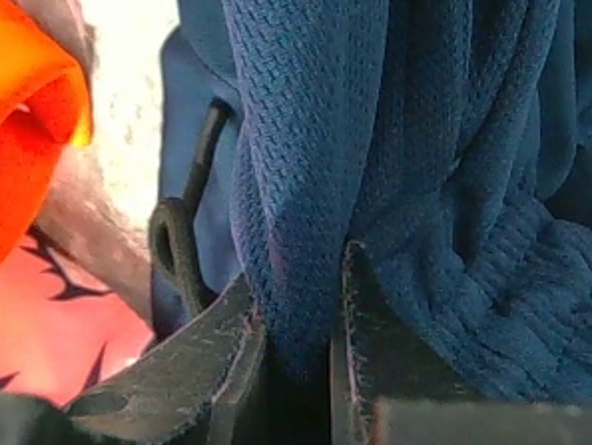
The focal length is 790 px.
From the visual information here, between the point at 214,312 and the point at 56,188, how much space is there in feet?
1.161

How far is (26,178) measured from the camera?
14.08 inches

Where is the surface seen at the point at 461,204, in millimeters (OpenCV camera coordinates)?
(34, -4, 161)

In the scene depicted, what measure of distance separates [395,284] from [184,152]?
213mm

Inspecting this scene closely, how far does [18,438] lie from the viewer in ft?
0.114

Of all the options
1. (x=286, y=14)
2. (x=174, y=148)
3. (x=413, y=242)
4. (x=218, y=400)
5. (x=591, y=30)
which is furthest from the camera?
(x=174, y=148)

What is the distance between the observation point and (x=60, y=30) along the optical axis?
352mm

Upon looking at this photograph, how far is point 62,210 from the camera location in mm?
450

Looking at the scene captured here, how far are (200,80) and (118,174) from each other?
100 millimetres

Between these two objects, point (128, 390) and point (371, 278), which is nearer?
point (128, 390)

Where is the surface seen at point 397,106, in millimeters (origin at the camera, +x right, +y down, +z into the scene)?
(17, -20, 131)

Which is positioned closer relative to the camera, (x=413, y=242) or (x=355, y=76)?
(x=355, y=76)

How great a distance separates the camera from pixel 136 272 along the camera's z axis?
1.477 ft

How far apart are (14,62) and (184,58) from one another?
66 millimetres

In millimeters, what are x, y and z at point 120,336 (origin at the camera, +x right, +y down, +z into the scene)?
(-95, 61, 437)

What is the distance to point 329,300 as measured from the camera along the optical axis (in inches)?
4.38

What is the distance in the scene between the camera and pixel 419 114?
5.23 inches

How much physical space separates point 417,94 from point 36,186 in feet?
0.890

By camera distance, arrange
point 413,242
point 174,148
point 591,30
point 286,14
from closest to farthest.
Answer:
point 286,14 < point 413,242 < point 591,30 < point 174,148

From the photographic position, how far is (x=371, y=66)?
0.366ft

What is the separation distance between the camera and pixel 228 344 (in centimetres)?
9.5

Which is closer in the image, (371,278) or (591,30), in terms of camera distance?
(371,278)
